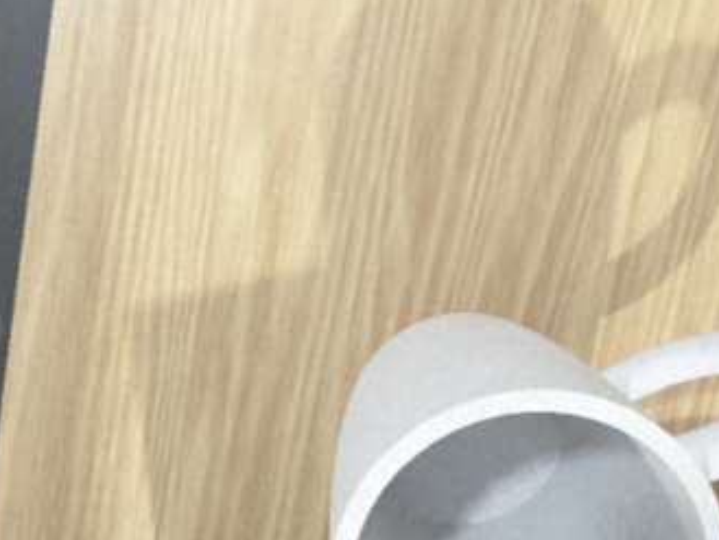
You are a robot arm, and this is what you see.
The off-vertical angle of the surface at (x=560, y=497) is 8°.
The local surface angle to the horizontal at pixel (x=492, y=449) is 0°.
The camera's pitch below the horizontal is 79°.
